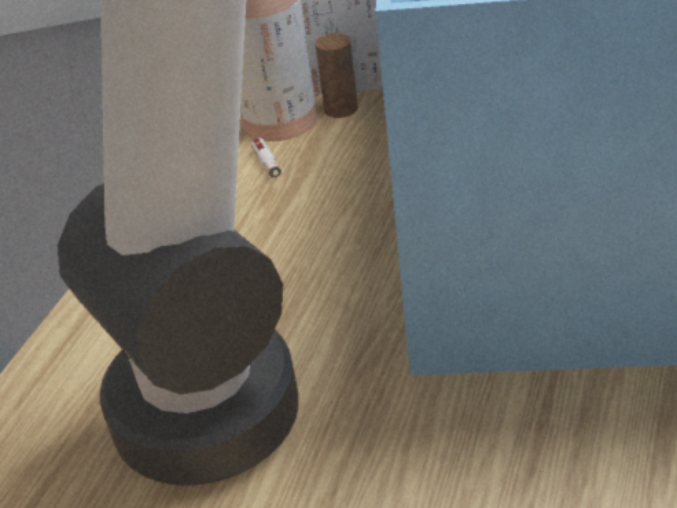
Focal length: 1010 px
- The surface at x=488, y=287 vs the battery at x=267, y=158, which is nearer the lens?
- Pretty sure it's the surface at x=488, y=287.
- Taking 200 centimeters as the threshold, is the box at x=339, y=2 beyond it from the camera? Return a boolean.
- false
- Is the surface at x=657, y=269 at a shallower depth than the cylinder at x=337, y=74? Return a boolean.
- true
- Find the depth of the surface at x=228, y=125.
- 44.5 centimeters, roughly.
- How far would I have to move to get from the box at x=339, y=2 to the battery at x=267, y=158 in a straight line?
- Looks like 13.9 centimeters.
- Which is farther away in this picture, the surface at x=300, y=360 or the surface at x=77, y=184?
- The surface at x=77, y=184 is further.
- i need the depth for the surface at x=444, y=283
- 52.4 centimeters, roughly.
- If I'm looking through this camera, how far away is the surface at x=118, y=301?
- Approximately 45.9 centimeters.
